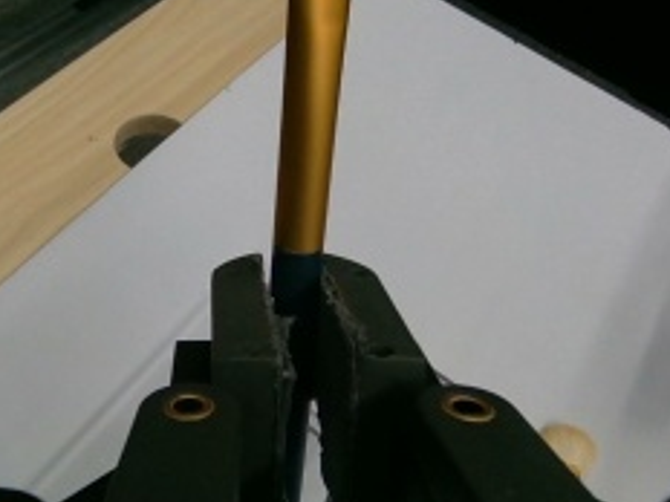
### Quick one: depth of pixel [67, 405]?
26.6 cm

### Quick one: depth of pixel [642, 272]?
40.6 cm

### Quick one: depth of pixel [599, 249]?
40.7 cm

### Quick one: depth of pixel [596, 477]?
32.3 cm

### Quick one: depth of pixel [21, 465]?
24.6 cm

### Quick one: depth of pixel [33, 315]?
28.3 cm

